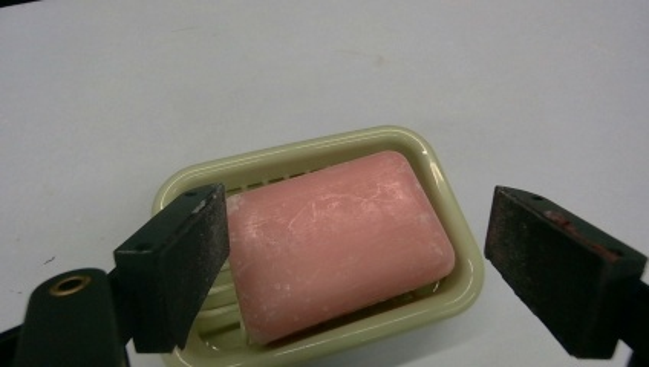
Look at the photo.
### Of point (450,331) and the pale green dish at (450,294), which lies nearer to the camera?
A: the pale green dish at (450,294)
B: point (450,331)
A

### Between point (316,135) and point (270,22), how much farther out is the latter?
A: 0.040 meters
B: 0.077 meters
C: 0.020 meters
A

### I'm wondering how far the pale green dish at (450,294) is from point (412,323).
0.018 meters

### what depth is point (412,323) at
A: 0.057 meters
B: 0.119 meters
B

